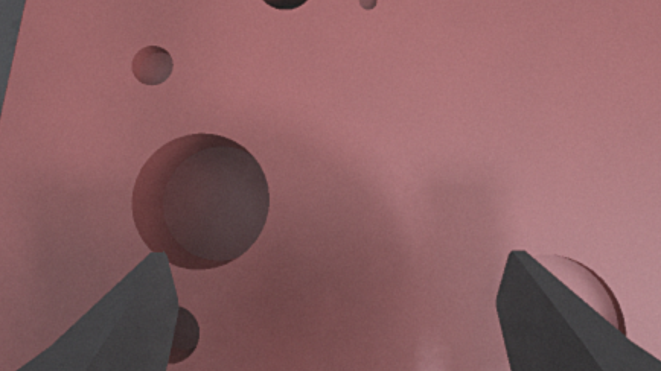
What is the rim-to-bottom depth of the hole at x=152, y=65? 0.6 centimetres
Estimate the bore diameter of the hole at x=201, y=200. 3.6 centimetres
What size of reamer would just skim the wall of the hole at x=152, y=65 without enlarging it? 1.1 centimetres
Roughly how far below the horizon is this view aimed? 86 deg
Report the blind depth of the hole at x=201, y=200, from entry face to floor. 2.6 centimetres
